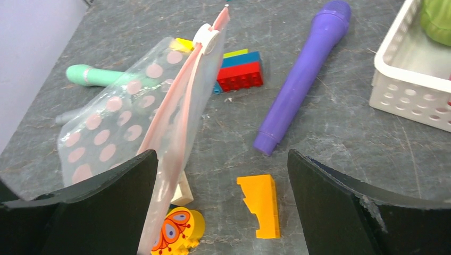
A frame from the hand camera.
Measured along the approach axis, the fingertips are short of the cabbage at (x=438, y=19) by 162 millimeters.
Relative to the end effector, the butterfly block at (x=178, y=230) falls on the left.
Along the tool axis, the orange block at (x=260, y=204) sits beyond the tool tip by 9 millimeters.
